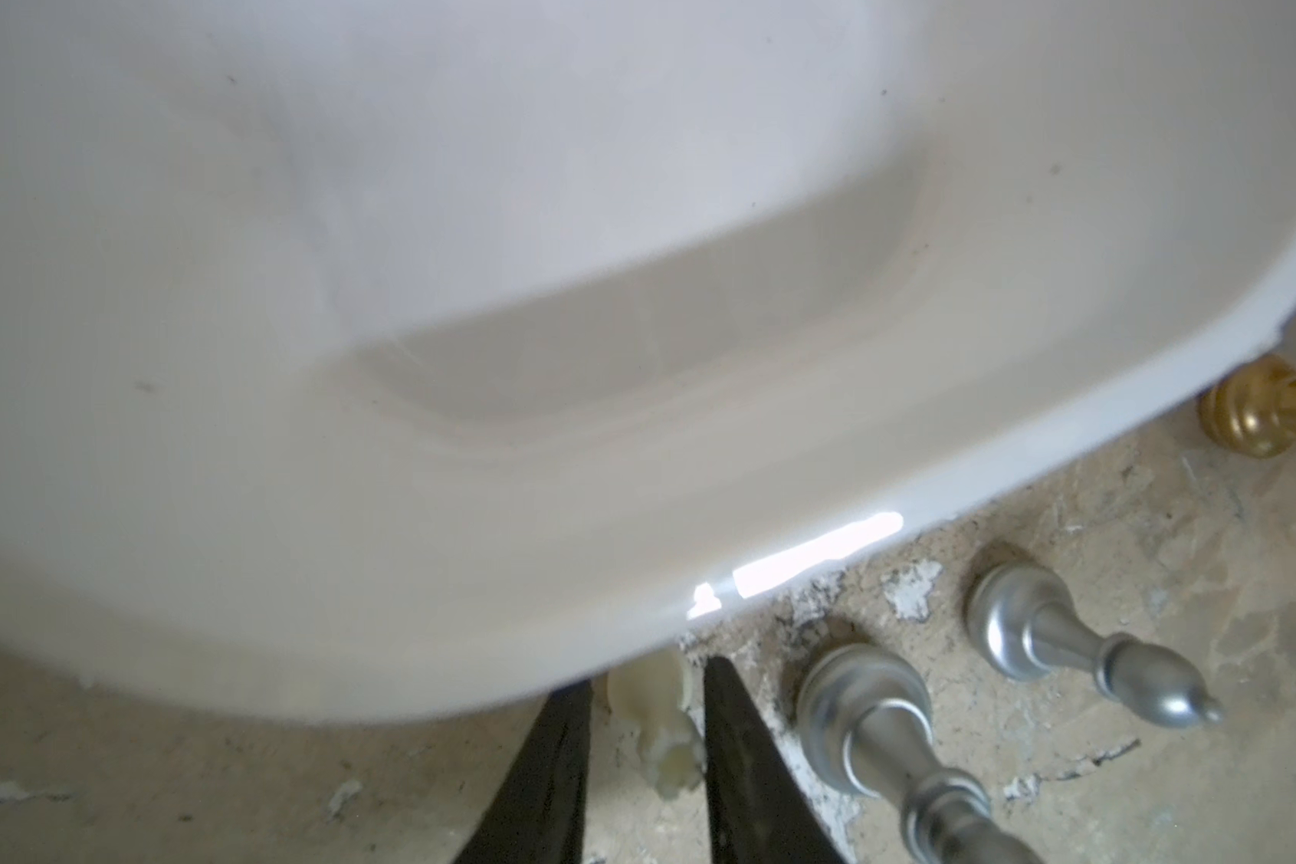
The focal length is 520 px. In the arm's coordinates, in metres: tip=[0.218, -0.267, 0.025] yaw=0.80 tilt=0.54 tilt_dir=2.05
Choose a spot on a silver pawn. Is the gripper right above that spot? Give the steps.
Silver pawn: pixel (1028, 633)
Going straight down, the gripper lands at: (653, 688)
Error right in the picture ~ 0.087 m
Error up in the picture ~ 0.001 m
Picture right, in the arm's axes = (cos(yaw), sin(yaw)) = (cos(0.80), sin(0.80)) = (0.697, 0.717)
Picture up, in the arm's axes = (-sin(yaw), cos(yaw)) = (-0.717, 0.697)
Move = error right * picture right + error up * picture up = 0.087 * (0.697, 0.717) + 0.001 * (-0.717, 0.697) = (0.060, 0.063) m
Target = tip + move = (0.218, -0.267) + (0.060, 0.063) = (0.278, -0.204) m
Distance to move = sqrt(0.060**2 + 0.063**2) = 0.087 m
Lined up (within 0.02 m)? 0.087 >= 0.02, so no
